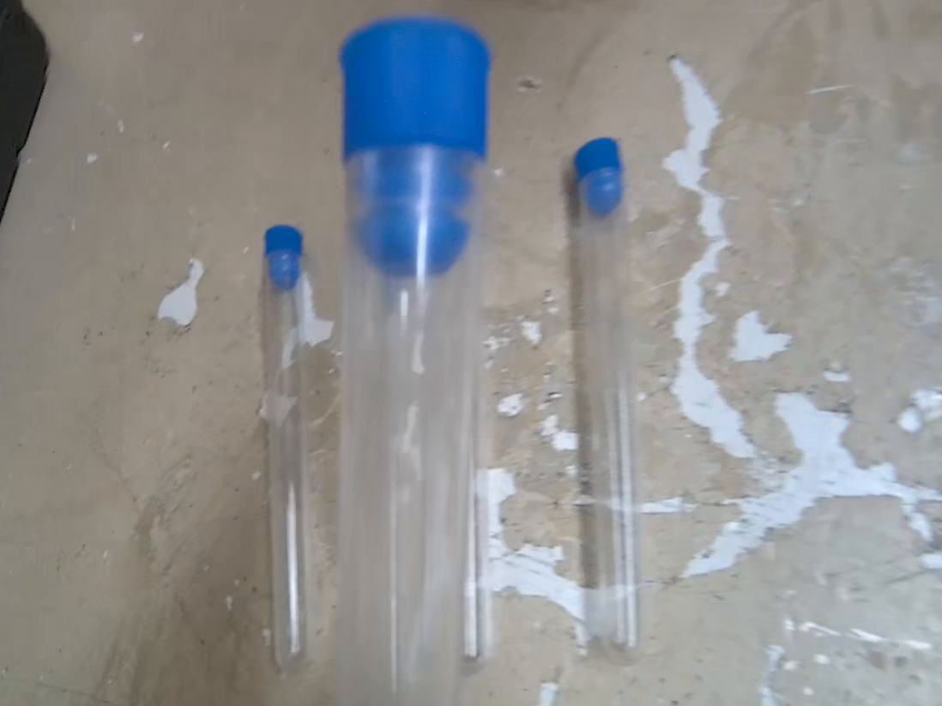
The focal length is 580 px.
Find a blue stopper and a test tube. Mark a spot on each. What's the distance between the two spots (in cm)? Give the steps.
Blue stopper: at (600, 172), depth ≈ 19.9 cm
Test tube: at (600, 233), depth ≈ 20.8 cm
Gap in the image plane ≈ 1.7 cm
Depth gap = 20.8 - 19.9 = 0.9 cm
Straight-line distance = sqrt(gap in the image plane^2 + depth gap^2) = sqrt(1.7^2 + 0.9^2) = 1.9 cm
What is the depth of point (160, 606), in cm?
22.7
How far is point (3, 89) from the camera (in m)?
0.306
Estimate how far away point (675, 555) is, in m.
0.176
